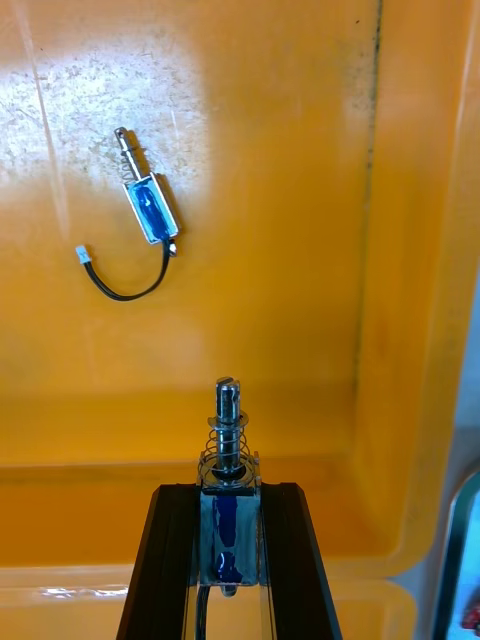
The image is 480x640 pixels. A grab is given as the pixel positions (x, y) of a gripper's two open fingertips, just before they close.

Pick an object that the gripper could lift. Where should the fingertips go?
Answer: [[115, 217], [197, 205]]

